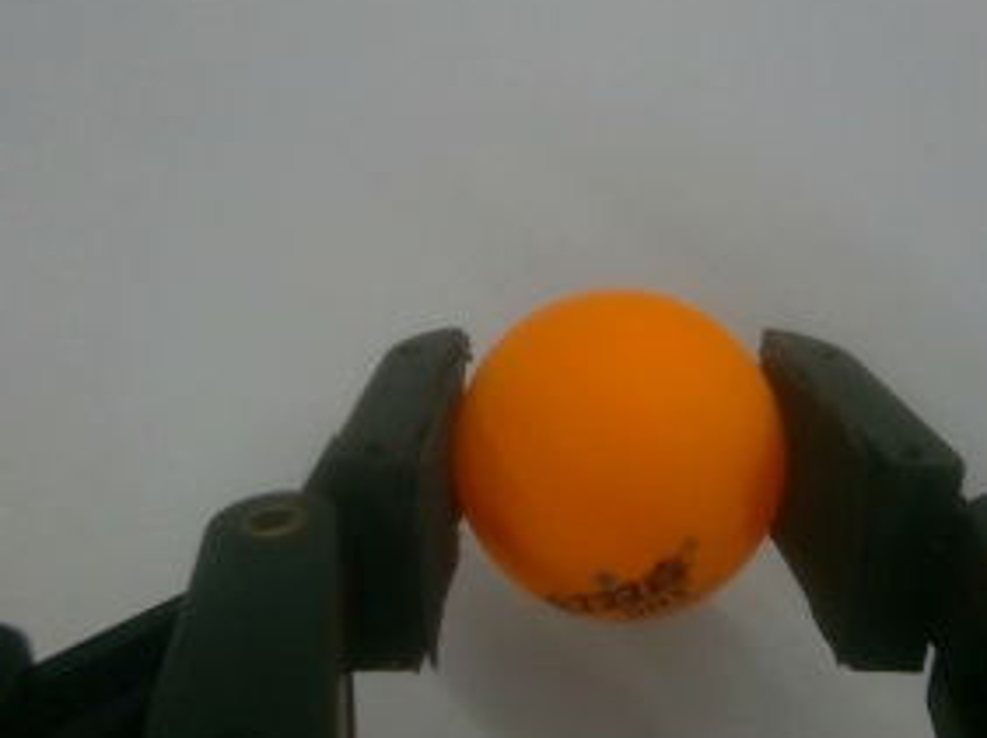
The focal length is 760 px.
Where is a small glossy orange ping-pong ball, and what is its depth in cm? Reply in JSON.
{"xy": [621, 431], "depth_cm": 7.1}
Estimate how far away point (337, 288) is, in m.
0.159
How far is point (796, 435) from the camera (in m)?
0.083
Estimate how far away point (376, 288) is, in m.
0.160
